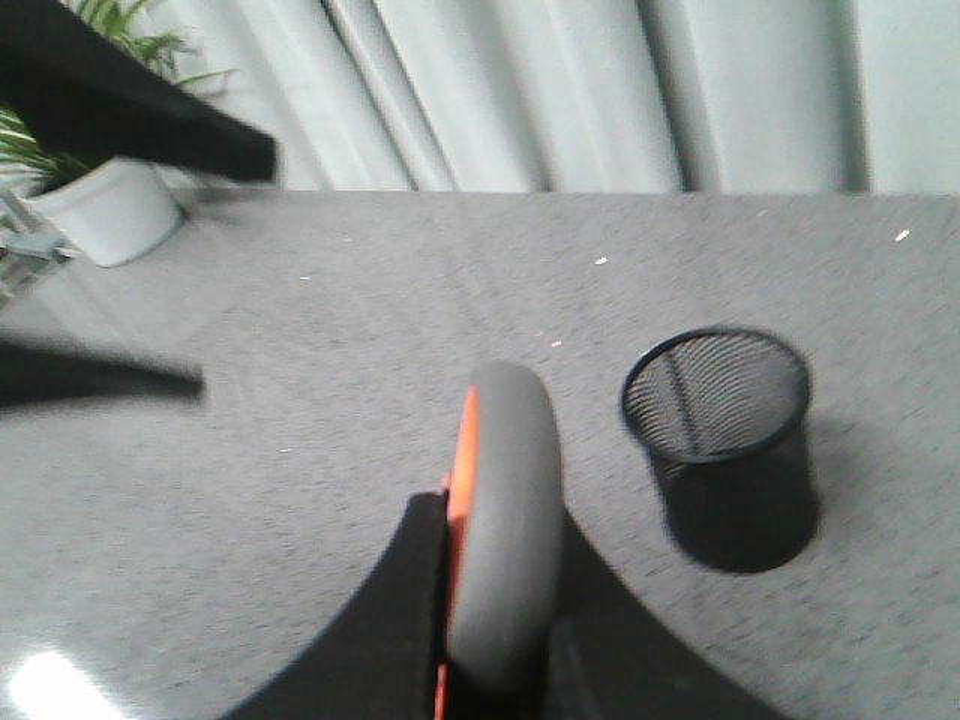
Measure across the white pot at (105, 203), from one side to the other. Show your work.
Actual span ≈ 12.9 cm
Edges: (88, 174), (128, 262)
Span in pixels = √((128 − 88)² + (262 − 174)²) = 97 px
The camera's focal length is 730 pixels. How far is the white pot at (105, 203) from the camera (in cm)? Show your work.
Depth = focal length × actual span / span in pixels = 730 × 12.9 / 97 = 97.1 cm
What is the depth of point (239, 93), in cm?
96.3
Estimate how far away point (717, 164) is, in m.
0.633
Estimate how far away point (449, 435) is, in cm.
54.0
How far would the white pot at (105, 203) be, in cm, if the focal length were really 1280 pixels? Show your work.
Depth = focal length × actual span / span in pixels = 1280 × 12.9 / 97 = 170.2 cm
